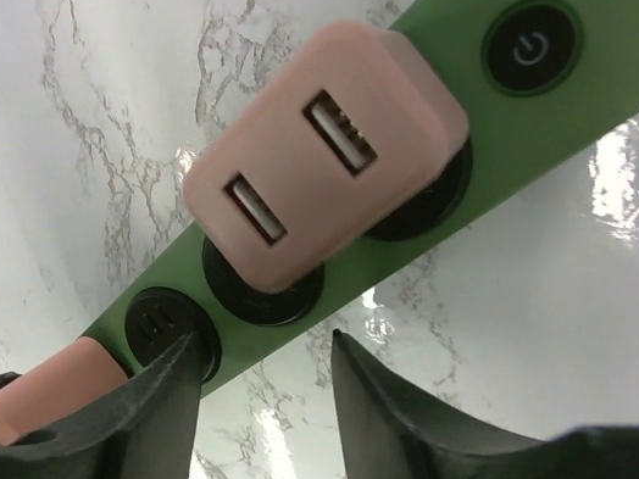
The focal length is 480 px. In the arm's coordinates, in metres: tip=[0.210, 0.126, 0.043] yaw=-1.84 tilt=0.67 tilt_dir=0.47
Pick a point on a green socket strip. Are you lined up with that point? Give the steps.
Green socket strip: pixel (465, 27)
Going straight down, the gripper lands at: (265, 344)
Offset right in the image ~ 0.048 m
Offset up in the image ~ 0.085 m
Image right, in the arm's axes = (cos(yaw), sin(yaw)) = (cos(-1.84), sin(-1.84)) = (-0.266, -0.964)
Image up, in the arm's axes = (-sin(yaw), cos(yaw)) = (0.964, -0.266)
Move = offset right * image right + offset up * image up = 0.048 * (-0.266, -0.964) + 0.085 * (0.964, -0.266) = (0.069, -0.069) m
Target = tip + move = (0.210, 0.126) + (0.069, -0.069) = (0.279, 0.057) m
Distance to move = sqrt(0.069**2 + (-0.069)**2) = 0.098 m
Lined up (within 0.02 m)? 0.098 >= 0.02, so no
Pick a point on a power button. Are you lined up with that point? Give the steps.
Power button: pixel (533, 42)
Going straight down, the gripper lands at: (265, 344)
Offset right in the image ~ 0.060 m
Offset up in the image ~ 0.082 m
Image right, in the arm's axes = (cos(yaw), sin(yaw)) = (cos(-1.84), sin(-1.84)) = (-0.266, -0.964)
Image up, in the arm's axes = (-sin(yaw), cos(yaw)) = (0.964, -0.266)
Move = offset right * image right + offset up * image up = 0.060 * (-0.266, -0.964) + 0.082 * (0.964, -0.266) = (0.063, -0.080) m
Target = tip + move = (0.210, 0.126) + (0.063, -0.080) = (0.273, 0.046) m
Distance to move = sqrt(0.063**2 + (-0.080)**2) = 0.102 m
Lined up (within 0.02 m)? 0.102 >= 0.02, so no
